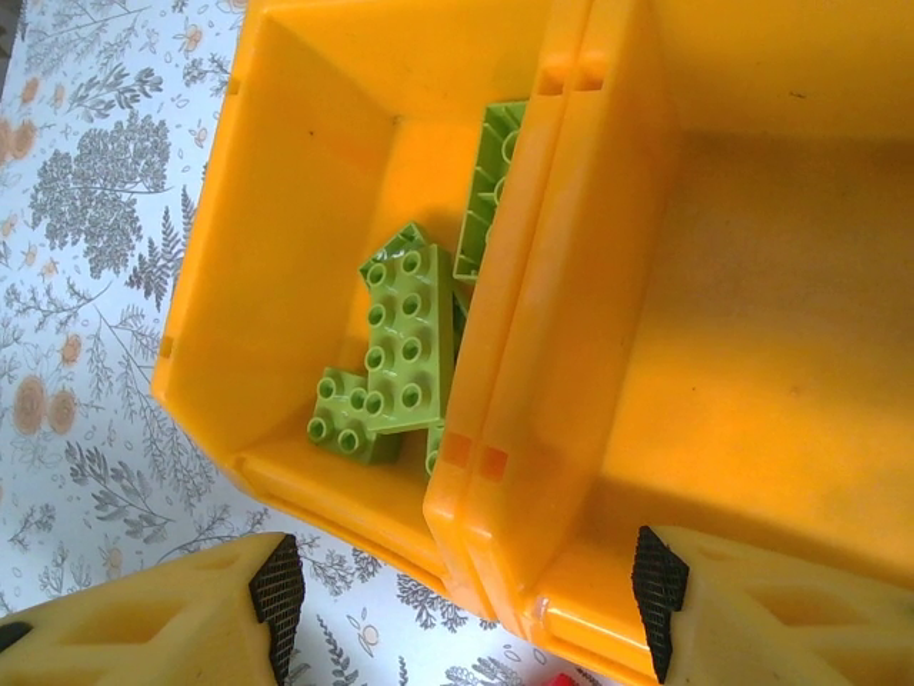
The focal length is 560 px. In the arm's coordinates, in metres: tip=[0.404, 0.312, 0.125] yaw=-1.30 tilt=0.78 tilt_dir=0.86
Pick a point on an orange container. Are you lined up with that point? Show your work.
Orange container: at (706, 368)
Spot straight below the gripper: (615, 500)
Offset right in the image ~ 0.031 m
Offset up in the image ~ 0.041 m
Image right, in the arm's axes = (cos(yaw), sin(yaw)) = (cos(-1.30), sin(-1.30)) = (0.267, -0.964)
Image up, in the arm's axes = (-sin(yaw), cos(yaw)) = (0.964, 0.267)
Move = offset right * image right + offset up * image up = 0.031 * (0.267, -0.964) + 0.041 * (0.964, 0.267) = (0.048, -0.019) m
Target = tip + move = (0.404, 0.312) + (0.048, -0.019) = (0.452, 0.293) m
Length of the move = sqrt(0.048**2 + (-0.019)**2) = 0.052 m
Lined up (within 0.02 m)? 0.052 >= 0.02, so no
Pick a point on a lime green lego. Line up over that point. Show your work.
Lime green lego: at (503, 120)
Spot straight below the gripper: (615, 500)
Offset right in the image ~ -0.025 m
Offset up in the image ~ 0.133 m
Image right, in the arm's axes = (cos(yaw), sin(yaw)) = (cos(-1.30), sin(-1.30)) = (0.267, -0.964)
Image up, in the arm's axes = (-sin(yaw), cos(yaw)) = (0.964, 0.267)
Move = offset right * image right + offset up * image up = -0.025 * (0.267, -0.964) + 0.133 * (0.964, 0.267) = (0.122, 0.060) m
Target = tip + move = (0.404, 0.312) + (0.122, 0.060) = (0.526, 0.372) m
Length of the move = sqrt(0.122**2 + 0.060**2) = 0.136 m
Lined up to begin with (within 0.02 m)? 0.136 >= 0.02, so no
